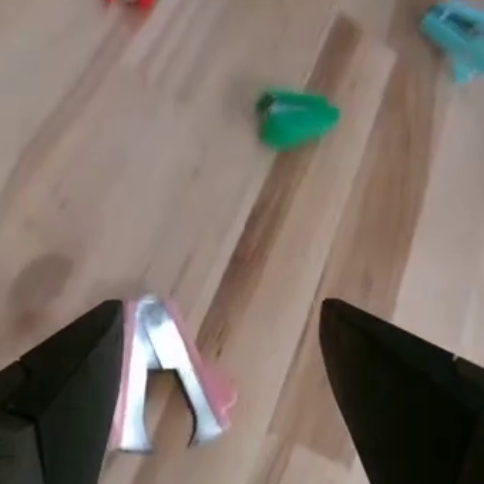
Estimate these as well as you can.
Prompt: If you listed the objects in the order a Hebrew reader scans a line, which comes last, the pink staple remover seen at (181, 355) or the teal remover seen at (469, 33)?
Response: The pink staple remover.

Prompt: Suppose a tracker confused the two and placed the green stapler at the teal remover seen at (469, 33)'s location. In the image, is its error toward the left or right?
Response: Right.

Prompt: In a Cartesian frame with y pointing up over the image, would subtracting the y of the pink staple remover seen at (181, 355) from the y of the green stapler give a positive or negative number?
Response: Positive.

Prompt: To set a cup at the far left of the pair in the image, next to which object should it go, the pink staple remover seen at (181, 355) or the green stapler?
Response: The pink staple remover.

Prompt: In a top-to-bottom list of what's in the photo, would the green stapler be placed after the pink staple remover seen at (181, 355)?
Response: No.

